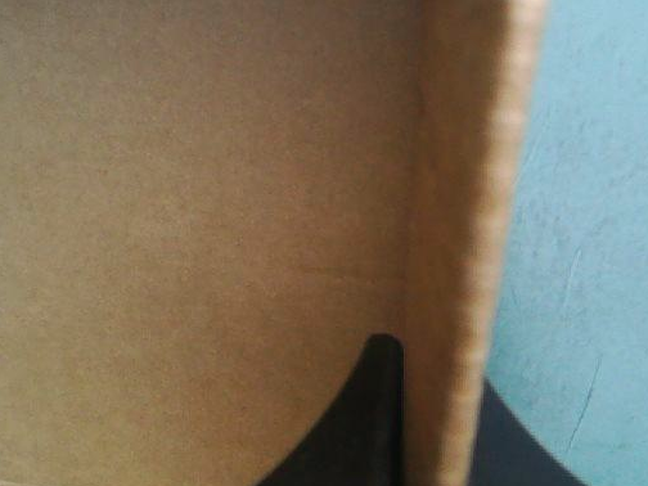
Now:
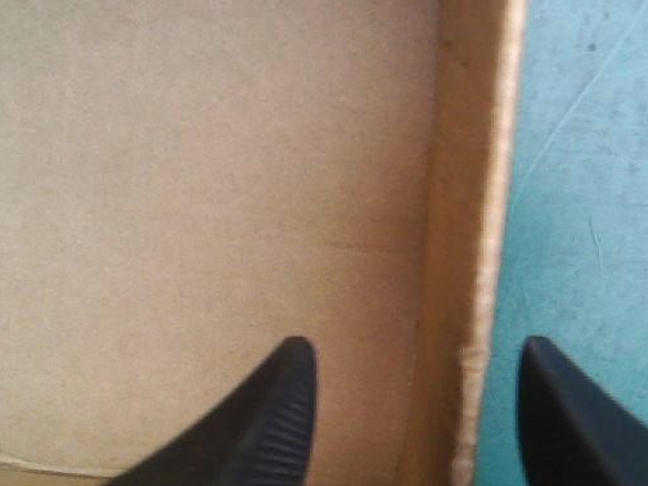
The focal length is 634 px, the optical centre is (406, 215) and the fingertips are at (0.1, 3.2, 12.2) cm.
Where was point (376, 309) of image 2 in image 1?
[353, 339]
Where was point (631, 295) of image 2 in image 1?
[545, 337]
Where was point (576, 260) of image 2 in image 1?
[506, 314]
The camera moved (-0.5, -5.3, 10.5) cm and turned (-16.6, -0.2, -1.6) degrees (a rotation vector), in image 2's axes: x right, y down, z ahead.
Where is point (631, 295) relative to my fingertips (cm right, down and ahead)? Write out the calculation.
Same point in image 1: (545, 337)
Lens distortion: small
Without the rotation = (545, 337) rotated by (16.6, 0.2, 1.6) degrees = (545, 155)
Shift in y = 155 - 295 = -140 px
Pixels from centre = 155 - 215 = -60 px
Depth = (focal length * move down - pixels from centre * move ahead) / shift = (634 * (-5.3) - (-60) * 10.5) / (-140) = (-3360.2 - (-630)) / (-140) = -2730.2 / (-140) = 19.5 cm
Right of the camera = (x - centre x) * depth / focal length = (631 - 406) * 19.5 / 634 = 6.9 cm
Down from the camera = (y - centre y) * depth / focal length = (295 - 215) * 19.5 / 634 = 2.5 cm
Offset = (right, down, depth) - fingertips = (6.9, 2.5, 19.5) - (0.1, 3.2, 12.2) = (6.8, -0.7, 7.3) cm
Would the fingertips close on that exact spot? no
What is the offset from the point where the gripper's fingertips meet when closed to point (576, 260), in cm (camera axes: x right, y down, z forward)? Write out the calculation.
Same point in image 1: (506, 314)
Lens distortion: small
Without the rotation = (506, 314) rotated by (16.6, 0.2, 1.6) degrees = (508, 132)
Shift in y = 132 - 260 = -128 px
Pixels from centre = 132 - 215 = -83 px
Depth = (focal length * move down - pixels from centre * move ahead) / shift = (634 * (-5.3) - (-83) * 10.5) / (-128) = (-3360.2 - (-871.5)) / (-128) = -2488.7 / (-128) = 19.4 cm
Right of the camera = (x - centre x) * depth / focal length = (576 - 406) * 19.4 / 634 = 5.2 cm
Down from the camera = (y - centre y) * depth / focal length = (260 - 215) * 19.4 / 634 = 1.4 cm
Offset = (right, down, depth) - fingertips = (5.2, 1.4, 19.4) - (0.1, 3.2, 12.2) = (5.1, -1.8, 7.2) cm
Would the fingertips close on that exact spot? no
